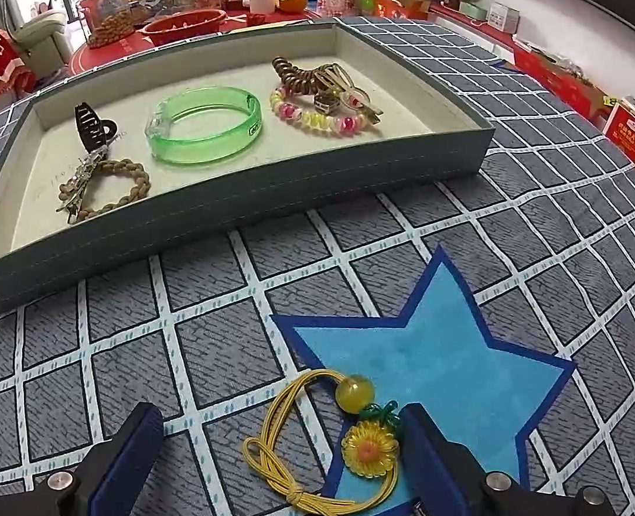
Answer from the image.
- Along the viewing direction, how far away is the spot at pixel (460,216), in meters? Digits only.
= 0.183
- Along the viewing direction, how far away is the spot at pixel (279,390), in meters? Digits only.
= 0.122
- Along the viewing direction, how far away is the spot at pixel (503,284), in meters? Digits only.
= 0.157
